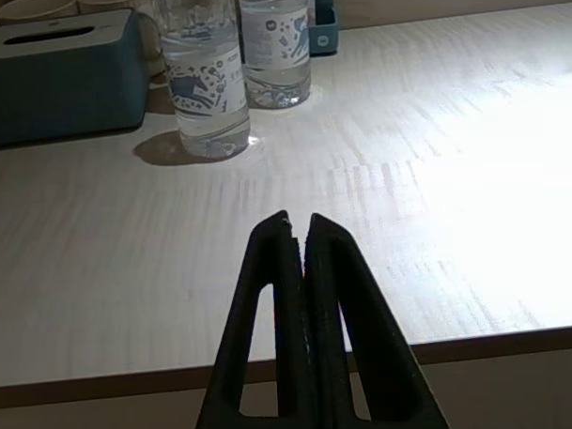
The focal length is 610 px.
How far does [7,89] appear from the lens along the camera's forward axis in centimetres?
57.5

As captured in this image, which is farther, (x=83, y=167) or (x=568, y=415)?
(x=83, y=167)

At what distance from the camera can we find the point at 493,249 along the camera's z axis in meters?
0.43

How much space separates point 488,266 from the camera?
417mm

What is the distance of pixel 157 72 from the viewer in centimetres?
68.1

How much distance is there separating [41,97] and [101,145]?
0.238ft

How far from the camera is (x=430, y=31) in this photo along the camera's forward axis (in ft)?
2.53

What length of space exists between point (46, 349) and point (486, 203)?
1.097ft

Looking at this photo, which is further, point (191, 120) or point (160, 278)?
point (191, 120)

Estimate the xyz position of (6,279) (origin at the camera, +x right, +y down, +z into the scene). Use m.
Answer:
(-0.212, 0.049, 0.445)

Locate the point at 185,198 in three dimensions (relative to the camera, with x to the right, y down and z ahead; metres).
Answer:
(-0.085, -0.013, 0.511)

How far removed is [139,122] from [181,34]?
0.503 ft

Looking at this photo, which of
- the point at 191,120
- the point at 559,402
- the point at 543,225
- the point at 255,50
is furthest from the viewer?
the point at 255,50

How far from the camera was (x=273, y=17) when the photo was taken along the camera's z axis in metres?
0.58

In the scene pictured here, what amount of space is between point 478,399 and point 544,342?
5.8 cm

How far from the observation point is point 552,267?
0.41 m

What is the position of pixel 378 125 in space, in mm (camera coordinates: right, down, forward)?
(85, -83, 587)

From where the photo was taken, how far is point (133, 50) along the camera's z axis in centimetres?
60.5

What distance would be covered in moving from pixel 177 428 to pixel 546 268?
0.26 meters

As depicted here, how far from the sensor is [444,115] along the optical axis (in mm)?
593

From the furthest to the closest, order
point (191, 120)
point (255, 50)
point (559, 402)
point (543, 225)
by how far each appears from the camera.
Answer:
1. point (255, 50)
2. point (191, 120)
3. point (543, 225)
4. point (559, 402)

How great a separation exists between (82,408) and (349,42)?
55.2 centimetres

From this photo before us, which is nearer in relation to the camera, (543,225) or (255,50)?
(543,225)
